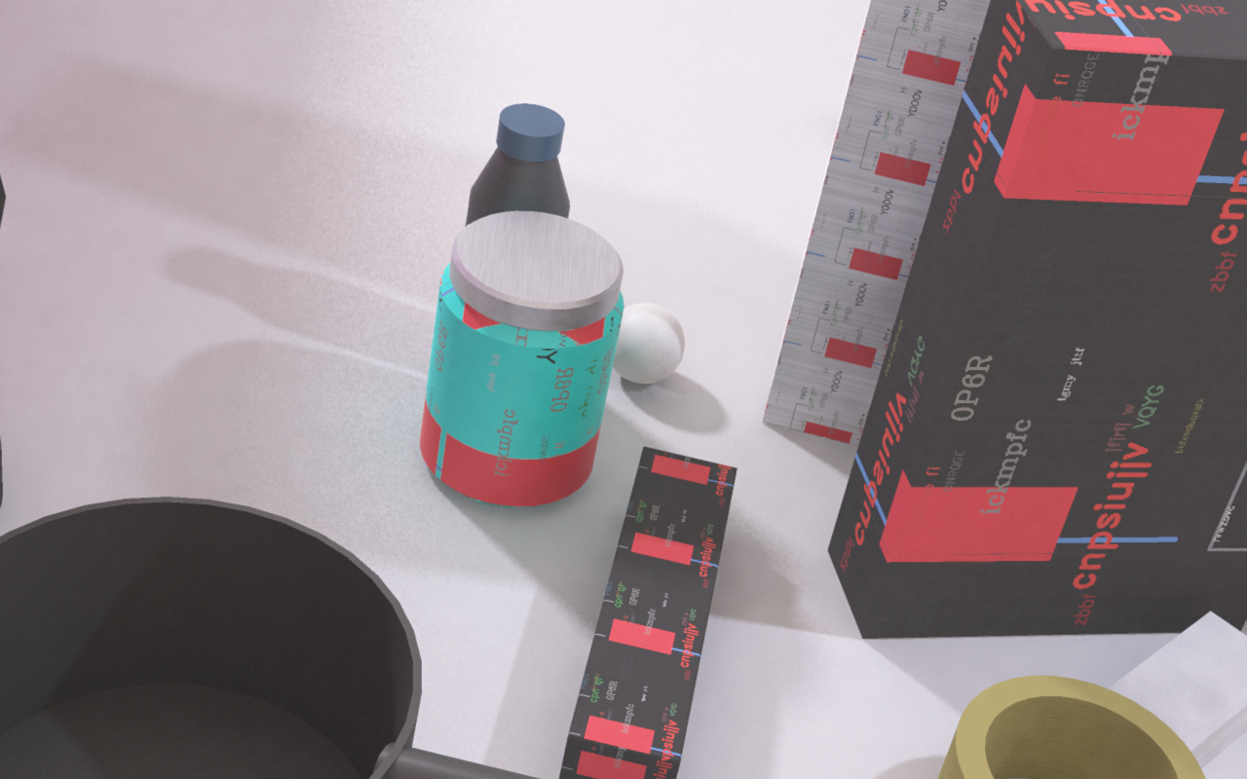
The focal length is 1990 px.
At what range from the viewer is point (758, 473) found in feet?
3.116

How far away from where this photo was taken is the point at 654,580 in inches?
32.28

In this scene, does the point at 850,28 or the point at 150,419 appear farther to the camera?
the point at 850,28

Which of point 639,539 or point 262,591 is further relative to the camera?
point 639,539

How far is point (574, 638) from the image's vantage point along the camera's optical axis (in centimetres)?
84.0

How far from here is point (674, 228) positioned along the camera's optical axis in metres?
1.115

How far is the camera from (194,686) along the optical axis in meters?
0.778

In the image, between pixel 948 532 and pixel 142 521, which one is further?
pixel 948 532

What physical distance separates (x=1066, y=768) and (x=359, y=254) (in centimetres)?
45.4

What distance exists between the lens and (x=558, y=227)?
2.890 ft

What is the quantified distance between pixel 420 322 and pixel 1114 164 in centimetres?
39.4

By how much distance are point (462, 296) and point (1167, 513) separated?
0.316m

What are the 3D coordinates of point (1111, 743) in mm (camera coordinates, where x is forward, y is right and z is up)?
(794, 194, -141)

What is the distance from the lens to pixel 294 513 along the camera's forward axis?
0.874 meters

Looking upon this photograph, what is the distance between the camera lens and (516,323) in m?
0.837

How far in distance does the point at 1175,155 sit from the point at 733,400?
12.25 inches

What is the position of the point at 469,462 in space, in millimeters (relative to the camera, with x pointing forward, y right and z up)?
(882, -68, -32)

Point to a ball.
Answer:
[648,344]
